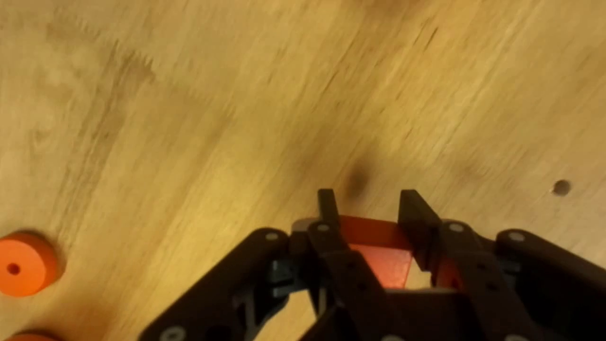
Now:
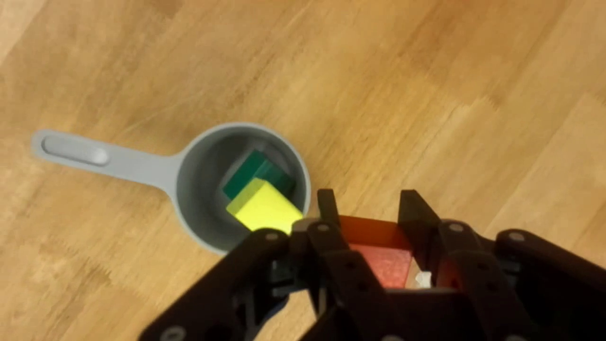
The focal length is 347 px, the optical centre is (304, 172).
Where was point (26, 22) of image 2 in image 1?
out of view
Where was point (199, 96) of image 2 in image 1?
out of view
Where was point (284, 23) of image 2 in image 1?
out of view
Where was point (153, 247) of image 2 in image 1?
[207, 16]
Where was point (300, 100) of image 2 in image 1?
out of view
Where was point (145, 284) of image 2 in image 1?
[204, 79]
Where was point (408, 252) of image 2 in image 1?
on the gripper
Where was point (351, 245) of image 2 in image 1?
on the gripper
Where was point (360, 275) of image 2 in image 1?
on the gripper
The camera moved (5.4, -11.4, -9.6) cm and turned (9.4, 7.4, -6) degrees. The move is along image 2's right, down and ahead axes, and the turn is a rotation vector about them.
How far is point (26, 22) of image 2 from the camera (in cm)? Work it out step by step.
Match in image 1: out of view, so can't triangulate
Depth: about 25.2 cm
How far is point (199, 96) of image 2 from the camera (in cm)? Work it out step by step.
Match in image 1: out of view, so can't triangulate
Depth: about 26.9 cm
